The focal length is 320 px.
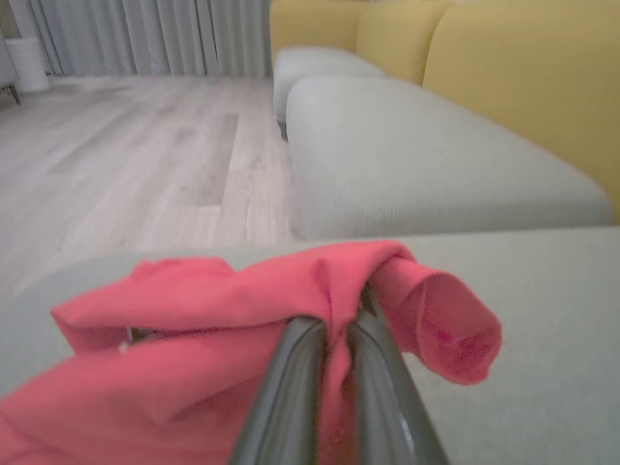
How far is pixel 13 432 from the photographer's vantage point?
136mm

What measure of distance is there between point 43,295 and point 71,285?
23 millimetres

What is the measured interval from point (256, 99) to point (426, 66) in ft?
4.74

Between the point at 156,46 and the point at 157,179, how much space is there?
2.45m

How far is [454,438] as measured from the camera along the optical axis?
0.17 meters

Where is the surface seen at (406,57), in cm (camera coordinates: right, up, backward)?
(46.9, 84.8, -151.5)

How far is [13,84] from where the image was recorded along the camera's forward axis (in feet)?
7.62

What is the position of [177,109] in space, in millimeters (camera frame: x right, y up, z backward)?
(-869, 811, -2168)

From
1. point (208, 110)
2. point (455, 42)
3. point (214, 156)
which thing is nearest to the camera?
point (455, 42)

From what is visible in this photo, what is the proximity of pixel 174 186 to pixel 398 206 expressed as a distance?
1018mm

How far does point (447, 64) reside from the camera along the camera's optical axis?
3.975 ft

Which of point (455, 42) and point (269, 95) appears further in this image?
point (269, 95)

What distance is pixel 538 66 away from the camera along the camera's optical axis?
782 mm

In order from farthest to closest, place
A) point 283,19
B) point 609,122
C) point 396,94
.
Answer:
point 283,19
point 396,94
point 609,122

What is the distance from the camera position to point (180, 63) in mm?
3158

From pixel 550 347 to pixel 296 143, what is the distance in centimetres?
90.0

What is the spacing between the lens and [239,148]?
1611 mm

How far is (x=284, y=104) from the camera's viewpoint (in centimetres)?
160.4

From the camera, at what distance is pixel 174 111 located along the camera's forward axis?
2138 millimetres

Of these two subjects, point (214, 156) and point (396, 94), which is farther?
point (214, 156)

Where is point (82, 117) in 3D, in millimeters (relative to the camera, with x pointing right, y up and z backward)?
(-1364, 693, -1986)

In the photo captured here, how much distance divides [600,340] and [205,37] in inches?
143.14

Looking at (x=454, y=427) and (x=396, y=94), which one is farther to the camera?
(x=396, y=94)
